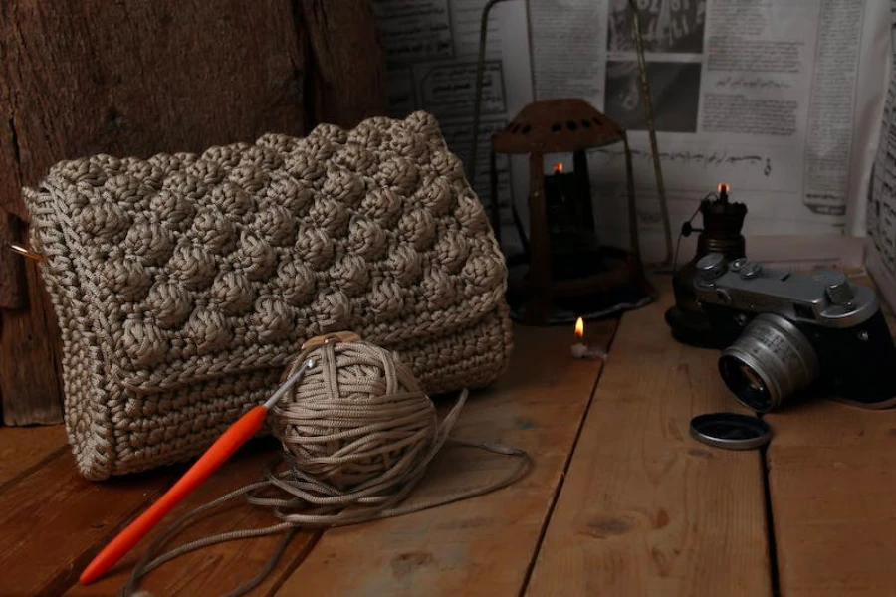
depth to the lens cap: 86.9 cm.
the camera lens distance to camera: 87.3 cm.
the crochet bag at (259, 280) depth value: 84.5 cm.
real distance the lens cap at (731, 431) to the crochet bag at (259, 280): 27.2 cm.
